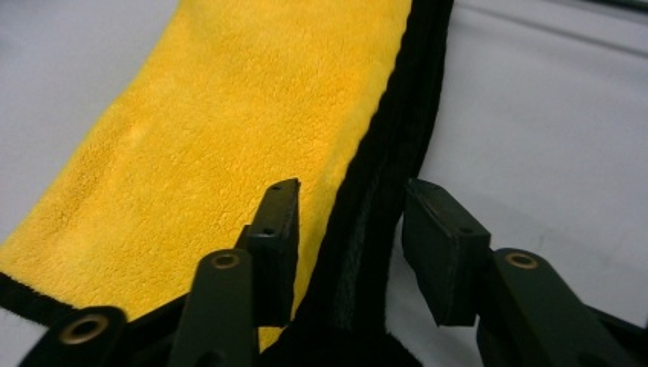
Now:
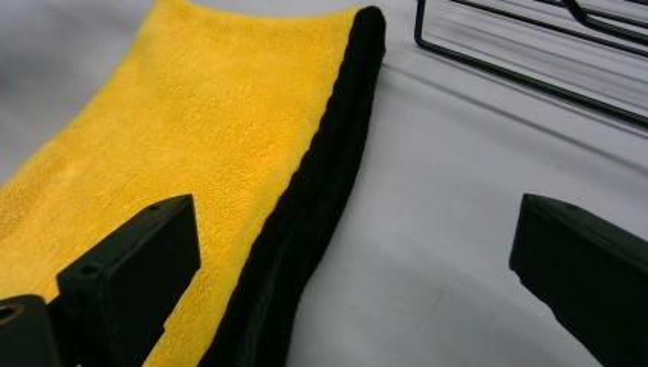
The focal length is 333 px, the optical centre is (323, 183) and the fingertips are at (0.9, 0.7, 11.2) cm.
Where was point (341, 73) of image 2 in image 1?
[414, 6]
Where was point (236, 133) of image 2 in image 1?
[301, 82]
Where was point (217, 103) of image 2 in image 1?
[278, 52]
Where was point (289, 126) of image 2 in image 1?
[358, 70]
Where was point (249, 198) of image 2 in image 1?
[324, 147]
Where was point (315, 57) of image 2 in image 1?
out of view
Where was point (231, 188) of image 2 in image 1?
[304, 139]
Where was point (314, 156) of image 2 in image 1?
[393, 97]
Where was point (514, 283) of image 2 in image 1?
[628, 227]
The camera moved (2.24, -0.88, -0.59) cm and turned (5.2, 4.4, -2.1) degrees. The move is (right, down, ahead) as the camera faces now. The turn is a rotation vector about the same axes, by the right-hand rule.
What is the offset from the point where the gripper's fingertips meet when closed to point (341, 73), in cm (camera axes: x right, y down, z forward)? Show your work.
In image 1: (414, 6)
Lens distortion: small
Without the rotation = (414, 6) rotated by (-5.2, -4.4, 2.1) degrees = (389, 49)
Disparity in x = 389 − 341 = 48 px
Pixels from centre = 389 − 323 = 66 px
Depth = (focal length × move right − pixels from centre × move ahead) / disparity = (333 × 2.24 − 66 × (-0.59)) / 48 = (745.92 − (-38.94)) / 48 = 784.86 / 48 = 16.4 cm
Right of the camera = (x − centre x) × depth / focal length = (341 − 323) × 16.4 / 333 = 0.9 cm
Down from the camera = (y − centre y) × depth / focal length = (73 − 183) × 16.4 / 333 = -5.4 cm
From the fingertips = (right, down, depth) − fingertips = (0.9, -5.4, 16.4) − (0.9, 0.7, 11.2) = (0.0, -6.1, 5.2) cm
Between the fingers? no
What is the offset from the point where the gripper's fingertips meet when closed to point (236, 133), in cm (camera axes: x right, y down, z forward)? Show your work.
In image 1: (301, 82)
Lens distortion: small
Without the rotation = (301, 82) rotated by (-5.2, -4.4, 2.1) degrees = (279, 112)
Disparity in x = 279 − 236 = 43 px
Pixels from centre = 279 − 323 = -44 px
Depth = (focal length × move right − pixels from centre × move ahead) / disparity = (333 × 2.24 − (-44) × (-0.59)) / 43 = (745.92 − 25.96) / 43 = 719.96 / 43 = 16.7 cm
Right of the camera = (x − centre x) × depth / focal length = (236 − 323) × 16.7 / 333 = -4.4 cm
Down from the camera = (y − centre y) × depth / focal length = (133 − 183) × 16.7 / 333 = -2.5 cm
From the fingertips = (right, down, depth) − fingertips = (-4.4, -2.5, 16.7) − (0.9, 0.7, 11.2) = (-5.3, -3.2, 5.5) cm
Between the fingers? no
